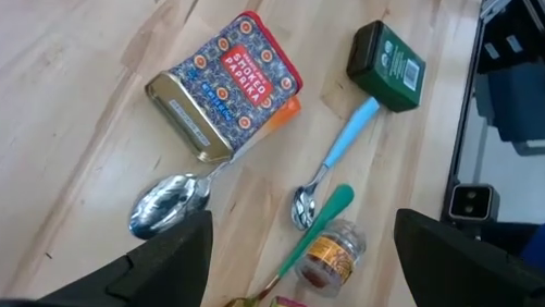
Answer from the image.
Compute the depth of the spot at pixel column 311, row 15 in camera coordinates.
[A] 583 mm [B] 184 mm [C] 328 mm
[C]
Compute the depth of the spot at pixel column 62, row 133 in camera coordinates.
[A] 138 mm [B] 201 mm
[B]
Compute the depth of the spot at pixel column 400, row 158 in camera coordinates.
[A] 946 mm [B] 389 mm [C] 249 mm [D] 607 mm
[B]
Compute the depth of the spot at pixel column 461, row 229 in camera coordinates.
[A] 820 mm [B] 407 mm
[B]
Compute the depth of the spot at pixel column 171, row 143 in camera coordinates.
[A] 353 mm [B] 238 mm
[B]
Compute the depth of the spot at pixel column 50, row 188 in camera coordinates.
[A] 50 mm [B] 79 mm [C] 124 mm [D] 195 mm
[D]
